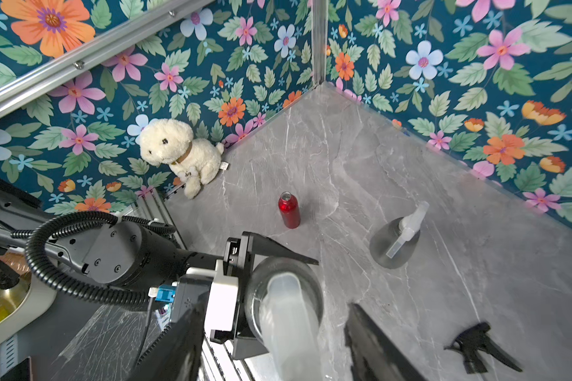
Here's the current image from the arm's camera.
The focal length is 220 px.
Does the small red bottle near [288, 205] lie on the left-hand or right-hand side of the gripper?
A. left B. right
B
Would the gripper have to move left or right to meet the whitish spray nozzle near [411, 221]?
A. left B. right
B
Give the along-axis distance from the fingertip plane to the whitish spray nozzle near [411, 221].
A. 0.14 meters B. 0.24 meters C. 0.42 meters
B
How far away along the pointing direction is the small red bottle near [288, 205] from the gripper fingertips?
A. 0.19 meters B. 0.38 meters C. 0.05 meters D. 0.09 meters
B
